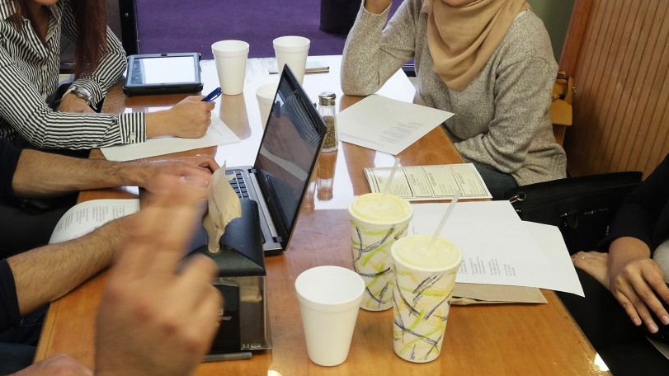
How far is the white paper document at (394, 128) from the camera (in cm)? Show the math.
Edges: (337, 138), (452, 114)
Actual span ≈ 31.7 cm
Span in the image = √((452 − 337)² + (138 − 114)²) = 117 px
Focal length ≈ 730 px
Depth = focal length × actual span ÷ span in the image = 730 × 31.7 ÷ 117 = 197.8 cm
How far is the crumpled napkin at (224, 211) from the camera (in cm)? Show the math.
Edges: (224, 170), (208, 251)
Actual span ≈ 12.1 cm
Span in the image = √((224 − 208)² + (251 − 170)²) = 83 px
Depth = focal length × actual span ÷ span in the image = 730 × 12.1 ÷ 83 = 106.4 cm
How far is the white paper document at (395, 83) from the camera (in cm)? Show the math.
Edges: (401, 70), (377, 94)
Actual span ≈ 10.9 cm
Span in the image = √((401 − 377)² + (94 − 70)²) = 34 px
Depth = focal length × actual span ÷ span in the image = 730 × 10.9 ÷ 34 = 234.0 cm
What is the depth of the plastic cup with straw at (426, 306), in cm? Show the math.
Edges: (425, 235), (425, 363)
Actual span ≈ 18.2 cm
Span in the image = 363 − 235 = 128 px
Depth = focal length × actual span ÷ span in the image = 730 × 18.2 ÷ 128 = 103.8 cm
